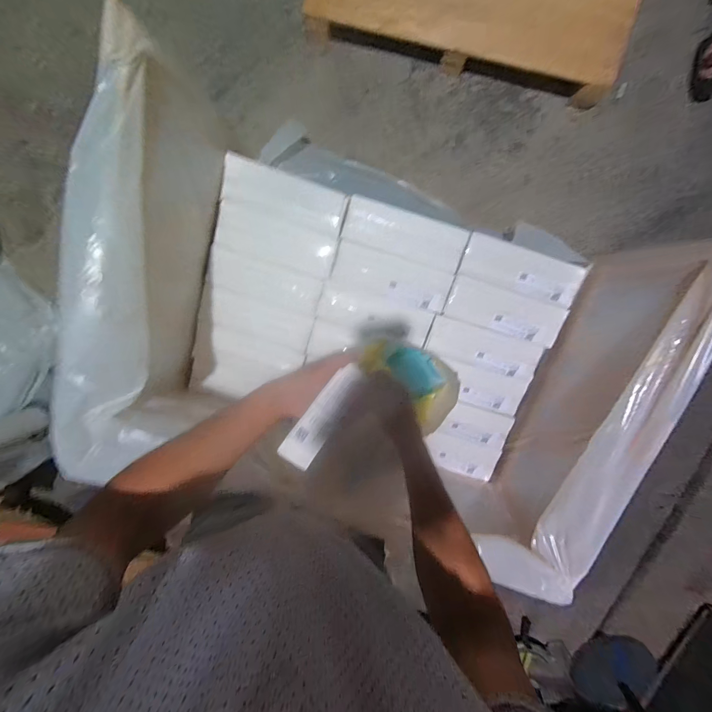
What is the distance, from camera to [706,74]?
3.716 ft

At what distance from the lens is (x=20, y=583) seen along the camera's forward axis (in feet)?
0.661

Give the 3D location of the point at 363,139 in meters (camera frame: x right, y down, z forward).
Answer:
(0.029, -0.850, 1.194)

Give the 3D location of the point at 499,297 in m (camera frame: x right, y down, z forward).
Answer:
(0.381, -0.155, 0.808)

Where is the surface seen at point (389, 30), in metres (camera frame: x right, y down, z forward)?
(0.118, -1.149, 1.074)

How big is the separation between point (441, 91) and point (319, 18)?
1.583ft

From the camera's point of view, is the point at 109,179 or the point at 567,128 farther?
the point at 567,128

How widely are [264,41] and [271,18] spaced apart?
125mm

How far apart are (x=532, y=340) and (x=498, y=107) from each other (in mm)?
976

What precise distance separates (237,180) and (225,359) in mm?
450

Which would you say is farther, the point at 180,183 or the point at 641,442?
the point at 180,183

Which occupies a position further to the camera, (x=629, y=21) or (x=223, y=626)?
(x=629, y=21)

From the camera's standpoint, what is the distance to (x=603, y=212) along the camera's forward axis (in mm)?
1350

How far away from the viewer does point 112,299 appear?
49.6cm

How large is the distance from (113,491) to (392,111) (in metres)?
1.426

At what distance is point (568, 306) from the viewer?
2.655 ft

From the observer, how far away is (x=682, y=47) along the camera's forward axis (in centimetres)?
127.8

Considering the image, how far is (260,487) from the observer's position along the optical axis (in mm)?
537

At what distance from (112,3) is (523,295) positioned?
92.5 cm

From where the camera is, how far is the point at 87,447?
52.1 cm

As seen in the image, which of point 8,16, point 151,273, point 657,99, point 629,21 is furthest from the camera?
point 657,99

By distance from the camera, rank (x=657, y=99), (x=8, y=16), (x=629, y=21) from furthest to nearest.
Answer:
(x=657, y=99) > (x=8, y=16) > (x=629, y=21)

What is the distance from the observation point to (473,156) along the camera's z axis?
1224 millimetres
